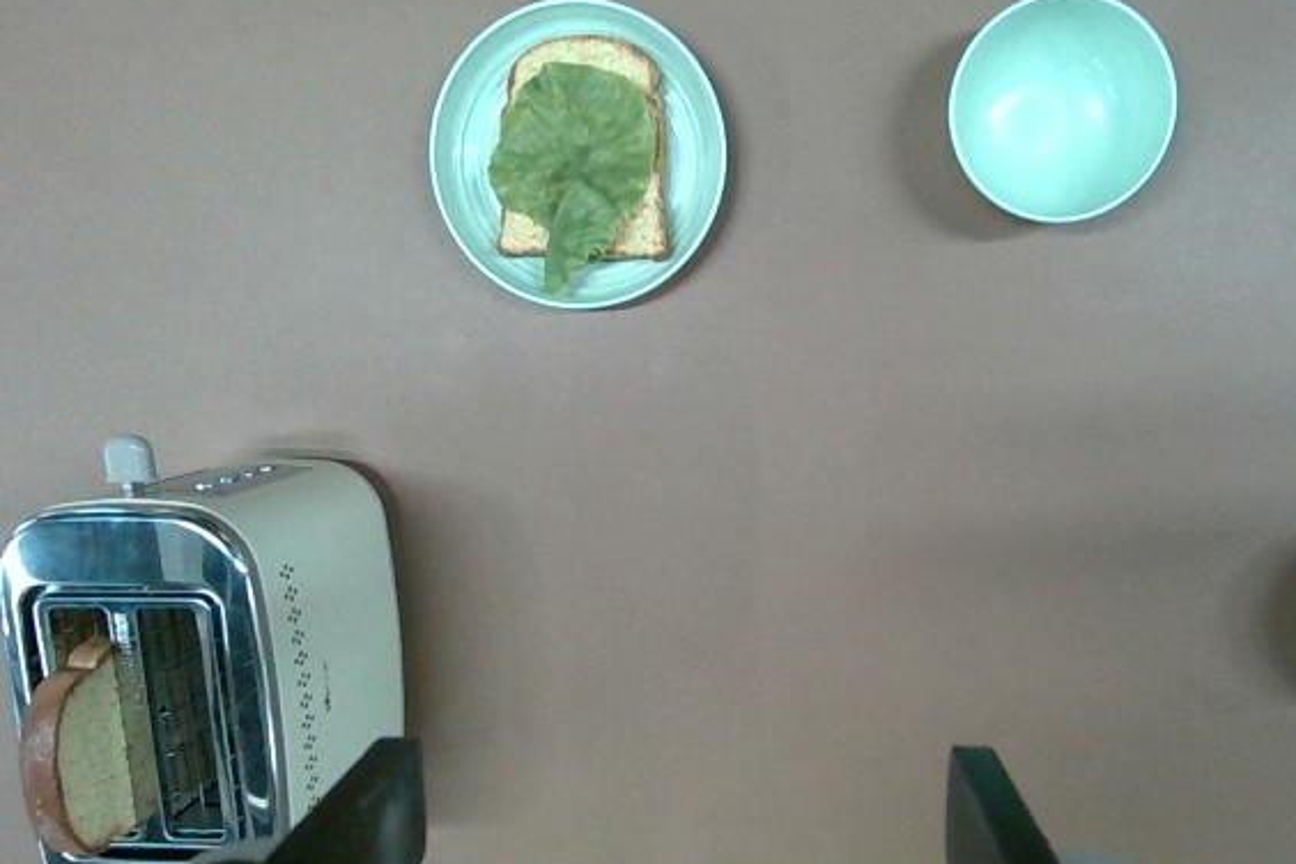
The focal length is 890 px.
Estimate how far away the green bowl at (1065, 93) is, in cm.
52.6
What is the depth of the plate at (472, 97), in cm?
59.9
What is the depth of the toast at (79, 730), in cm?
49.3
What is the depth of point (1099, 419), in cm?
61.3
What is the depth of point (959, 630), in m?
0.642
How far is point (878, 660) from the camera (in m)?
0.649
